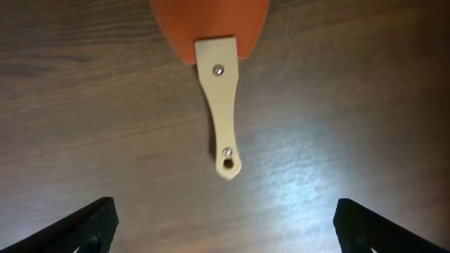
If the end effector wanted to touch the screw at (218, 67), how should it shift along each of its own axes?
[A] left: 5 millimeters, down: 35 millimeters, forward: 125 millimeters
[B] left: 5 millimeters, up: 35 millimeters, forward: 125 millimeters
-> B
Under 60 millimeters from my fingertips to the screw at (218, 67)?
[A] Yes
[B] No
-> B
